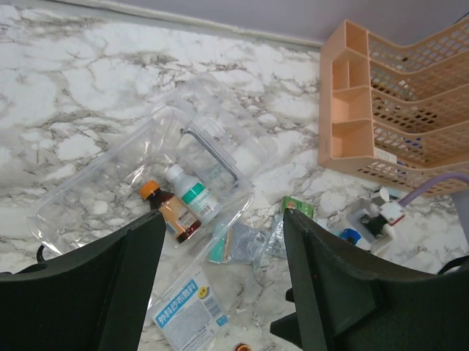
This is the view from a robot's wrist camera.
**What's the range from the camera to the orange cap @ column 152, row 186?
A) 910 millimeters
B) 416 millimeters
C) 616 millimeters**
B)

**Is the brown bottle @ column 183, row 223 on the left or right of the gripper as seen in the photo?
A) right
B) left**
B)

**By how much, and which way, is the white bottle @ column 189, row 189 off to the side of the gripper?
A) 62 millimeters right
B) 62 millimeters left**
B)

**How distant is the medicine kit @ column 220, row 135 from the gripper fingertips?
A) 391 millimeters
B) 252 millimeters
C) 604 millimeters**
A)

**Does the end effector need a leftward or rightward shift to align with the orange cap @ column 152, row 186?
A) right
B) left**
B)

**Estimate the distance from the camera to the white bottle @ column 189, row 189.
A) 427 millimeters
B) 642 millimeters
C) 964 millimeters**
A)

